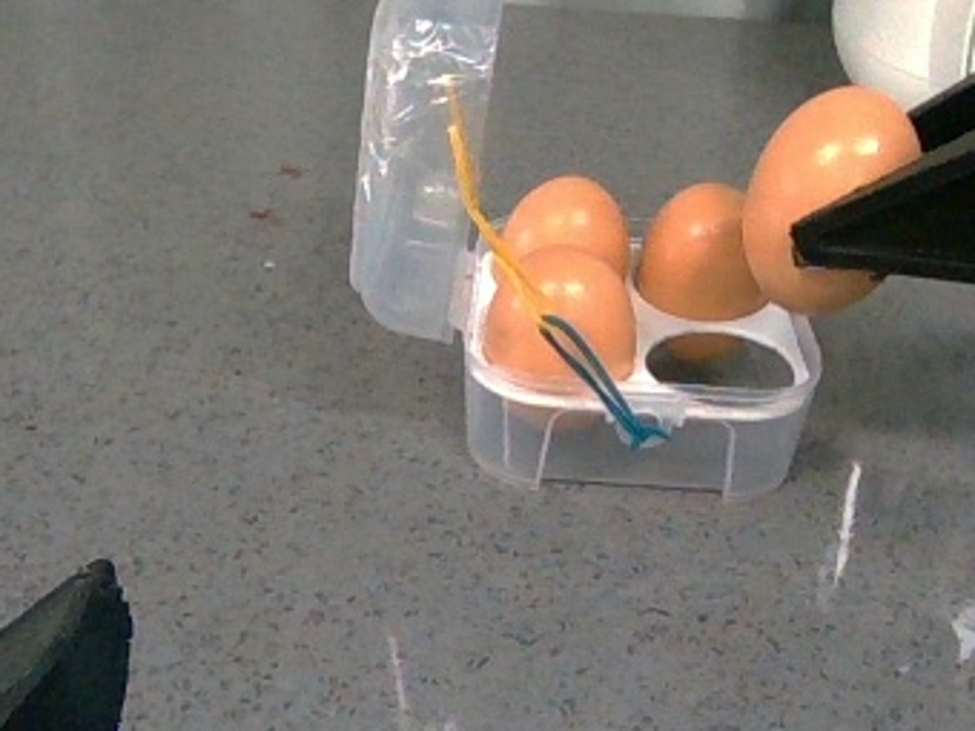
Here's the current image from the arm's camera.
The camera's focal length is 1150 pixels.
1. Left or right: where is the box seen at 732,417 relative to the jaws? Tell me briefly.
Easy: right.
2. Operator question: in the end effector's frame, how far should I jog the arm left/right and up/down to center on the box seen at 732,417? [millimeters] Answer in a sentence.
It's 55 millimeters to the right and 94 millimeters down.
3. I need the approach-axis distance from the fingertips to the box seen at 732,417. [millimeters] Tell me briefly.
179 millimeters.
